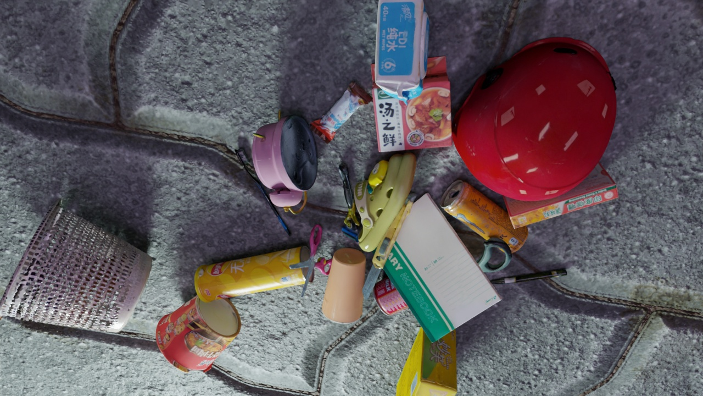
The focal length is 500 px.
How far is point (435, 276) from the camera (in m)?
0.84
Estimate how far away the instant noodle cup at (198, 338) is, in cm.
98.2
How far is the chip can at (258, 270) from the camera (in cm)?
93.3
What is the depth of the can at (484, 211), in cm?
83.1
